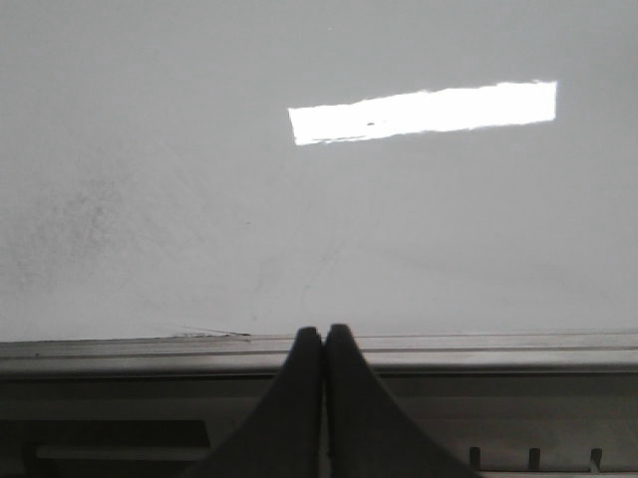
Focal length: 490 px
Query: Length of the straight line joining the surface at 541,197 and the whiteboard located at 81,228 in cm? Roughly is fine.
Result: 29
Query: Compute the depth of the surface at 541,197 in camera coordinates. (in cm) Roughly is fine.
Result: 28
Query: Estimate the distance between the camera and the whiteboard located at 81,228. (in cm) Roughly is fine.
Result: 33
